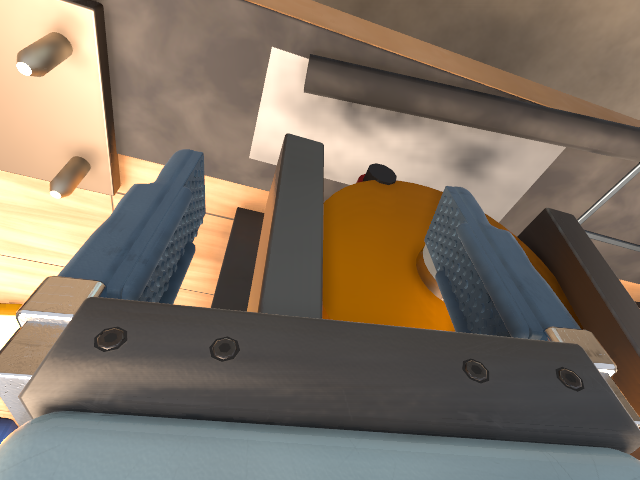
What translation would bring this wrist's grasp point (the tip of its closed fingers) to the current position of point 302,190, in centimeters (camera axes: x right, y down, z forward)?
(-1.0, -0.9, 3.8)

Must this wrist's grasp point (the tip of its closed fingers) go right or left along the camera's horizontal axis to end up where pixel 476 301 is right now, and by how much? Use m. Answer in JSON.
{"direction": "right", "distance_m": 0.047}

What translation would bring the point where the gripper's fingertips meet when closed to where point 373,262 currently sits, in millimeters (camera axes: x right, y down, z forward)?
(28, 29, 47)

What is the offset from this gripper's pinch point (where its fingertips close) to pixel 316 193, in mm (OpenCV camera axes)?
(-3, -7, 39)

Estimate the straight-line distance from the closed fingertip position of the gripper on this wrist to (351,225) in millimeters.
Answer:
65

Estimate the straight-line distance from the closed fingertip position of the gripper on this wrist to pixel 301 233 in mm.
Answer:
23

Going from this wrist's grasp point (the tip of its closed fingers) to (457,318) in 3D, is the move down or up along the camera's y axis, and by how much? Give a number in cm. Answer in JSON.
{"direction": "down", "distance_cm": 4.3}

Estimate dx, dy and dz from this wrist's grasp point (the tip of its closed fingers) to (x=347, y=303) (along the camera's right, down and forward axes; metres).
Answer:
(0.012, 0.047, 0.022)

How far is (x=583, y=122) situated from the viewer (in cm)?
28.6

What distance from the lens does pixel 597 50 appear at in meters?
0.99

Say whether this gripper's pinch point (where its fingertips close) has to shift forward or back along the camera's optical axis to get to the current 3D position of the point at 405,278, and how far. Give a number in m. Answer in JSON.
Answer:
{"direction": "forward", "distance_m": 0.046}

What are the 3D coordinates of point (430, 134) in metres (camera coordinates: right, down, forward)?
(0.092, -0.088, 0.309)

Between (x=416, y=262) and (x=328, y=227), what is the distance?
0.05m

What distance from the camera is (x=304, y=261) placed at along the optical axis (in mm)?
157

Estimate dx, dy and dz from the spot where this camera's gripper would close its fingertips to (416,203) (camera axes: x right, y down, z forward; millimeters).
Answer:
(64, -8, 99)

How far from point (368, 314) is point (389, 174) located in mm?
123

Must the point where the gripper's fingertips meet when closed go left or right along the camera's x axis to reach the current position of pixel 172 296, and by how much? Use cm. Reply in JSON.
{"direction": "left", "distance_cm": 4.6}

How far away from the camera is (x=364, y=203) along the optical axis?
233 mm

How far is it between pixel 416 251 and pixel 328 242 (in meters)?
0.06

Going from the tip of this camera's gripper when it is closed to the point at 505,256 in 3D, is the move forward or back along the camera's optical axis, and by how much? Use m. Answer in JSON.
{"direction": "back", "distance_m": 0.040}
